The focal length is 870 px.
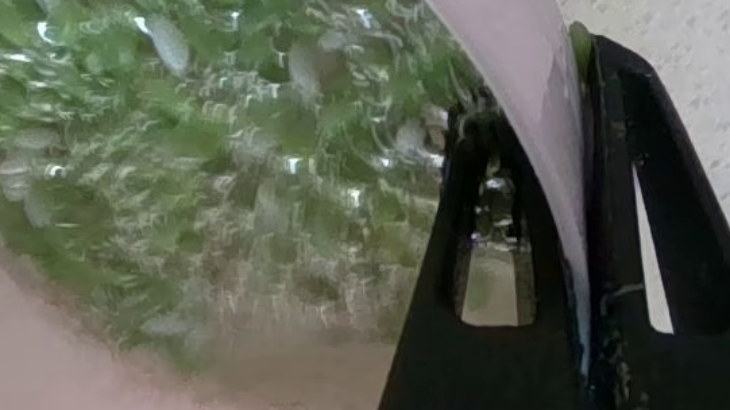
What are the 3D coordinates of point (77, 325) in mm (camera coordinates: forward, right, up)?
(192, -58, -24)

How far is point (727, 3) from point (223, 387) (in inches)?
10.23

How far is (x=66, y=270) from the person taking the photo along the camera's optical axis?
0.190m

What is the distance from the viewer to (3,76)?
0.170 m

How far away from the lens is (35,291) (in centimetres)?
19.1

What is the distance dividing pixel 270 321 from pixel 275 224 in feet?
0.073

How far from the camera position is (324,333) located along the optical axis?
0.585 feet

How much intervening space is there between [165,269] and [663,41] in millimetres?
255

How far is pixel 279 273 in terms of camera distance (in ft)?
0.578

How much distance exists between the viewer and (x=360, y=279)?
0.554 feet

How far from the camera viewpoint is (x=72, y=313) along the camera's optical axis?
0.192m

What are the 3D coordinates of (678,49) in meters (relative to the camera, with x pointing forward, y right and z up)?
(0.357, 0.135, 0.066)

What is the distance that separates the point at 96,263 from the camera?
188mm

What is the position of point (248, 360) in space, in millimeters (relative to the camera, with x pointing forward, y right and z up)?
(186, -23, -31)

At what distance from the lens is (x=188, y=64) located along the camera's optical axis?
6.23 inches
